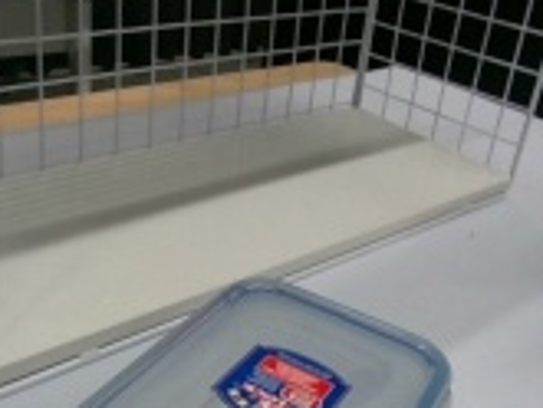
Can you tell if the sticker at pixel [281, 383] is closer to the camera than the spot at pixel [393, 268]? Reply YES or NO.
YES.
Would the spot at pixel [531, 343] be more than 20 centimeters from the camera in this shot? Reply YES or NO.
YES.
